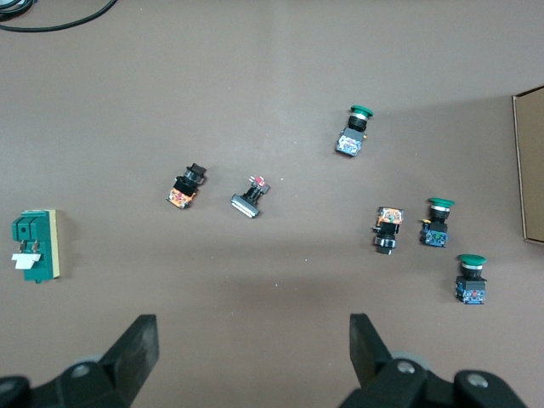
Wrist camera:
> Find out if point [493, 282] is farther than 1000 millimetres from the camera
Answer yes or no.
no
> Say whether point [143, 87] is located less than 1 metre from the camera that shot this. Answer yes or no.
yes
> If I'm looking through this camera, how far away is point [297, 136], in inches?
22.0 inches
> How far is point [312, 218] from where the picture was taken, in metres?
0.565 metres
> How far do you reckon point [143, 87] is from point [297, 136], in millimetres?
280 millimetres
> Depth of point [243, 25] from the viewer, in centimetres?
55.4 centimetres
